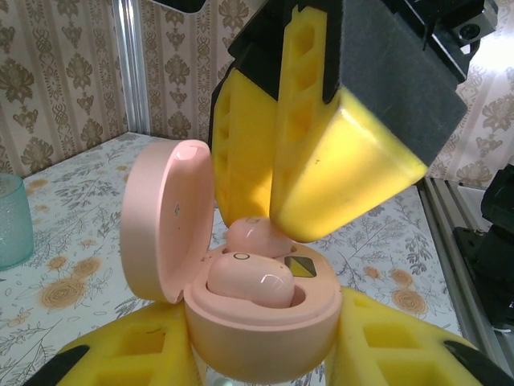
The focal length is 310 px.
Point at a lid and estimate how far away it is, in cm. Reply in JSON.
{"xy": [169, 200], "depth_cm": 7.6}
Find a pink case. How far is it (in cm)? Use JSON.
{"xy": [254, 343], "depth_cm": 6.2}
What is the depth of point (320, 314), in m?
0.066
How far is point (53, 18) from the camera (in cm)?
57.3
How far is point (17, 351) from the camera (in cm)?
28.5
